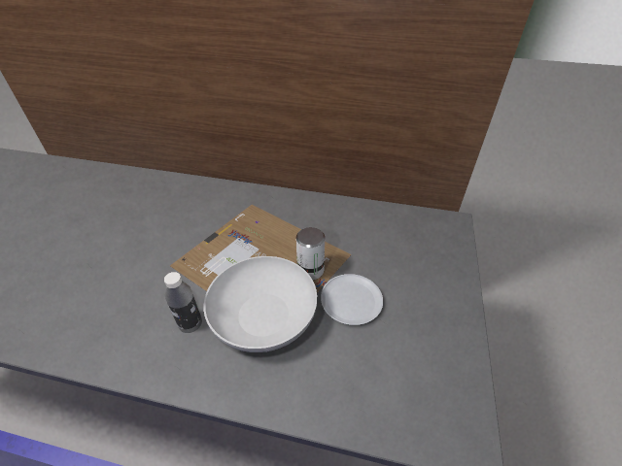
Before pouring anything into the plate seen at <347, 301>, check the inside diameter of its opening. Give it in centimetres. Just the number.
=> 13.8
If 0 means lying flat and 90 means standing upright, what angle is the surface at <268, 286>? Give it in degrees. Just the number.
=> 26
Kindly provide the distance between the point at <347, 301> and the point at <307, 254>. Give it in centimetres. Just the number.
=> 14.4
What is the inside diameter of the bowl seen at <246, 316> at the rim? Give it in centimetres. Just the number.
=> 23.1
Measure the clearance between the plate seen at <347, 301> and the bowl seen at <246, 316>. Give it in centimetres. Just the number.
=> 3.4
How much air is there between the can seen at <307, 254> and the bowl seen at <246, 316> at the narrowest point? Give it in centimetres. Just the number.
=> 1.6
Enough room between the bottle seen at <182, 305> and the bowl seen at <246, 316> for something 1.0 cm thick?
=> Yep.
